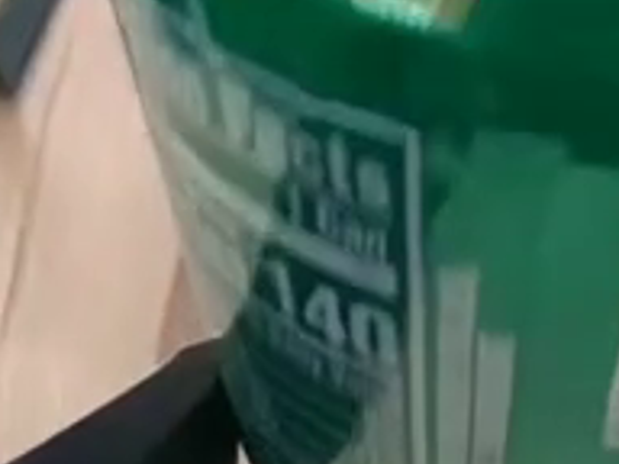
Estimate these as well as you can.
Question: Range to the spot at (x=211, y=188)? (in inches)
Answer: 2.6 in

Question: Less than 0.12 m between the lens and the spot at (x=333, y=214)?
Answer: Yes

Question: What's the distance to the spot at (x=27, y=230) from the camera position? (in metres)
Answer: 0.184 m

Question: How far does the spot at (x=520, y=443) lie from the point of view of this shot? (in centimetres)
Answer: 7.1 cm

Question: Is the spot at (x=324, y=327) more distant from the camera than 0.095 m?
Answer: No

